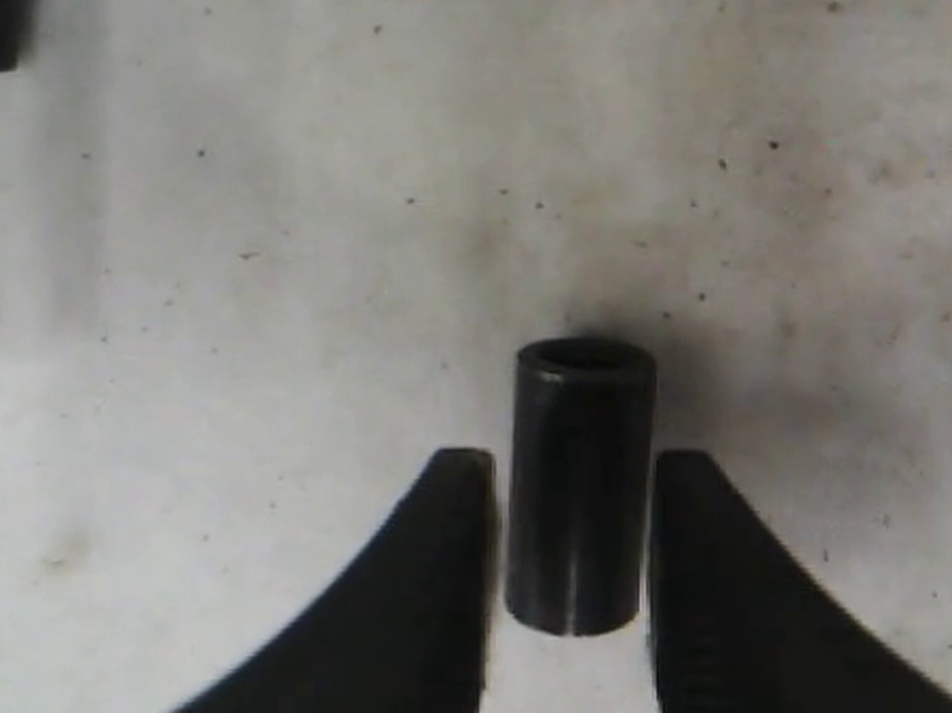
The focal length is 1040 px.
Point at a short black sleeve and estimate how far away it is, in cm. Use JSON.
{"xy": [585, 403], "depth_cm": 12.8}
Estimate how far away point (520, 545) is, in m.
0.134
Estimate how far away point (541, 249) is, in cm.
14.2
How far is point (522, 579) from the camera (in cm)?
13.4
